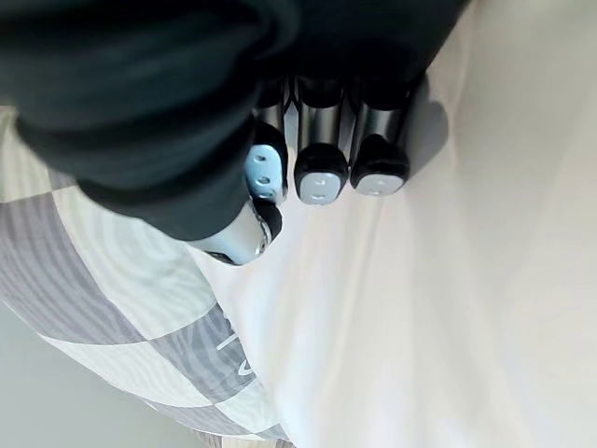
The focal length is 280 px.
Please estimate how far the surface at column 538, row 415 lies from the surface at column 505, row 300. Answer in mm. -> 54 mm
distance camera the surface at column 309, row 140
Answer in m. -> 0.094 m
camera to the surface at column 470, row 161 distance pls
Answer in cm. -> 10.6 cm
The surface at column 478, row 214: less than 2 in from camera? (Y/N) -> N
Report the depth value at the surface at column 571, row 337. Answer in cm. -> 9.9 cm
